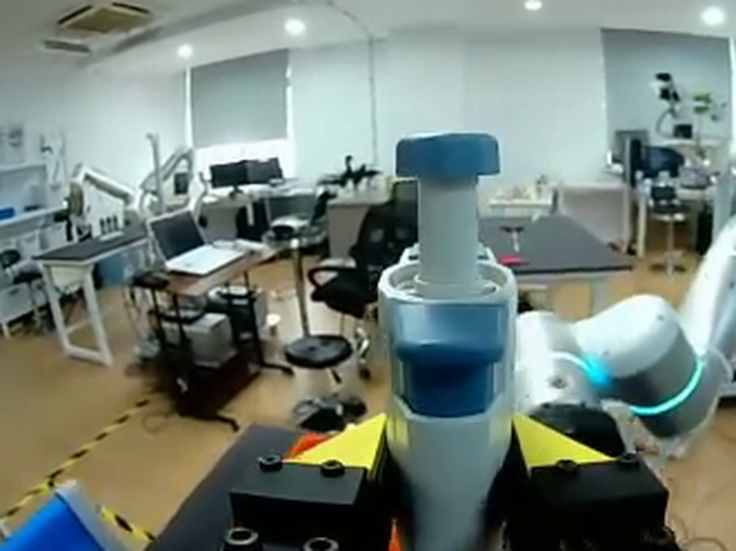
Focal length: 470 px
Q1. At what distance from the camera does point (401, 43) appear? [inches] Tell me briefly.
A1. In this image, the depth of point (401, 43) is roughly 186.7 inches.

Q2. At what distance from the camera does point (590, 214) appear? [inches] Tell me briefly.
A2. In this image, the depth of point (590, 214) is roughly 181.9 inches.

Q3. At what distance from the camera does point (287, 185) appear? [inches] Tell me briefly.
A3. In this image, the depth of point (287, 185) is roughly 217.0 inches.

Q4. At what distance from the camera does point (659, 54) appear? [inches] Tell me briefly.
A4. In this image, the depth of point (659, 54) is roughly 161.1 inches.

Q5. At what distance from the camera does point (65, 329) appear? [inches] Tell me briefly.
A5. In this image, the depth of point (65, 329) is roughly 120.6 inches.

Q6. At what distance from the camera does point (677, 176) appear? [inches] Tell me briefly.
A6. In this image, the depth of point (677, 176) is roughly 168.3 inches.

